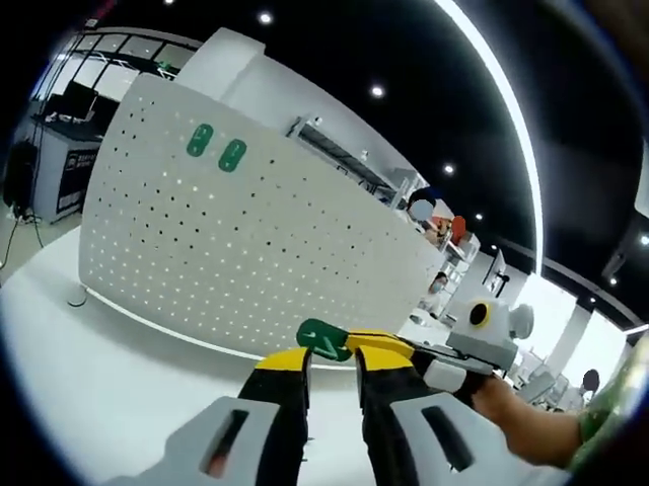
Prompt: How much distance lies between pixel (x=509, y=195) and the white pegboard mounting plate near (x=243, y=254), point to point?
Response: Between pixel (x=509, y=195) and the white pegboard mounting plate near (x=243, y=254), the distance is 3.95 m.

Prompt: Along the viewing direction, how far away is the white pegboard mounting plate near (x=243, y=254)?
Response: From the viewpoint of this photo, the white pegboard mounting plate near (x=243, y=254) is 0.29 m away.

Prompt: How far away does pixel (x=494, y=152) sit from the point where this was shot?
Response: Relative to the camera, pixel (x=494, y=152) sits at a depth of 2.05 m.

Prompt: Measured from the camera, is pixel (x=294, y=71) farther than pixel (x=310, y=256)? (yes/no)
Response: yes

Prompt: So how far away from us is pixel (x=509, y=195) in this picture?
Response: The estimated depth of pixel (x=509, y=195) from the camera is 2.56 m.

